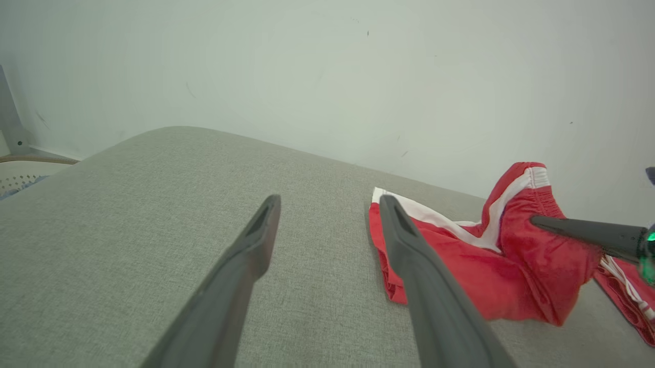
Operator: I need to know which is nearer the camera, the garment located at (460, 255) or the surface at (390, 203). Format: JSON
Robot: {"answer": "surface at (390, 203)"}
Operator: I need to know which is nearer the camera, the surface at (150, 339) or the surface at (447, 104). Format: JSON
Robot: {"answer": "surface at (150, 339)"}
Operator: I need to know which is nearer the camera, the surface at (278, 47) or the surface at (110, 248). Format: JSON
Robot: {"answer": "surface at (110, 248)"}
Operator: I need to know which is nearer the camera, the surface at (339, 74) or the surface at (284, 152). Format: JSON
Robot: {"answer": "surface at (284, 152)"}
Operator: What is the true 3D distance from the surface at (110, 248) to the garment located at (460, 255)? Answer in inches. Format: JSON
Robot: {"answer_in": 12.9}
